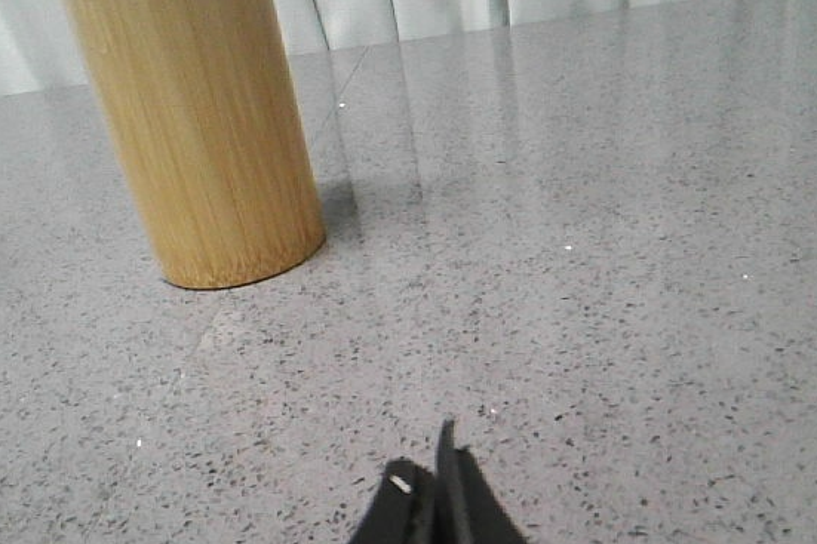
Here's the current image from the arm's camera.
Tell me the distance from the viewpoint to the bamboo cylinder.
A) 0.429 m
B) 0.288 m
B
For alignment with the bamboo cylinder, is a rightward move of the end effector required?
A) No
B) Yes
A
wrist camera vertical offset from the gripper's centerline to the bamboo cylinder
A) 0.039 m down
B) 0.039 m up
B
